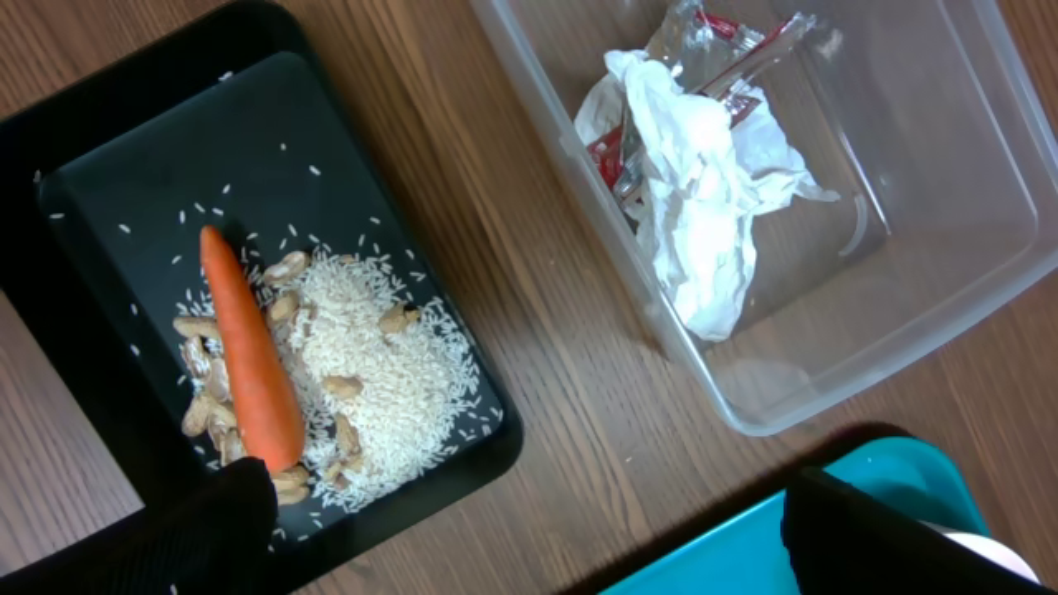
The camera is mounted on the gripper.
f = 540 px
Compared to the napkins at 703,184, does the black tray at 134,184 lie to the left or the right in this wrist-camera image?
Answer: left
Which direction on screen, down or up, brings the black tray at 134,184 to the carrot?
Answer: down
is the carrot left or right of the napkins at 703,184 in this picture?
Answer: left
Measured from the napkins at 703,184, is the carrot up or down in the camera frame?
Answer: down
